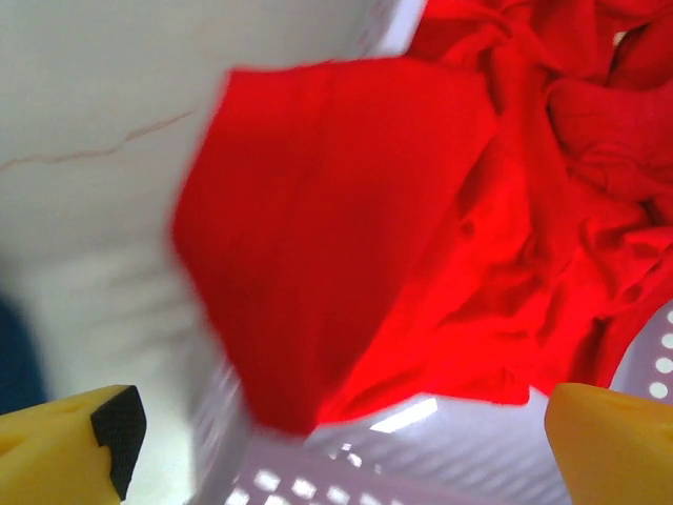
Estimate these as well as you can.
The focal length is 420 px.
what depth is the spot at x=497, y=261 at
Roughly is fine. The range from the camera to the spot at x=497, y=261 is 173 mm.
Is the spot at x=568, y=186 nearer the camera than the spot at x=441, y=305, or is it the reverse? Comparing how far the spot at x=568, y=186 and the spot at x=441, y=305 are from the camera, the nearer is the spot at x=441, y=305.
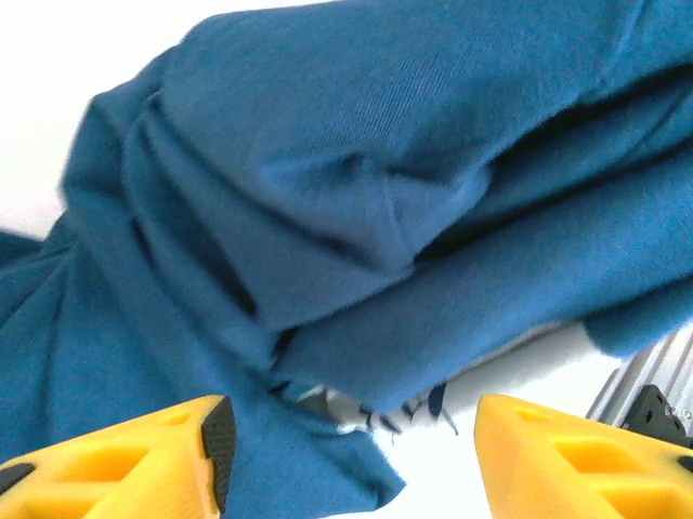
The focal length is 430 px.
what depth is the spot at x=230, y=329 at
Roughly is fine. The range from the camera to the spot at x=230, y=329 is 179 mm.
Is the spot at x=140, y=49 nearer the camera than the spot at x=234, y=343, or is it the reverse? Comparing how far the spot at x=140, y=49 and the spot at x=234, y=343 are from the camera, the nearer is the spot at x=234, y=343.
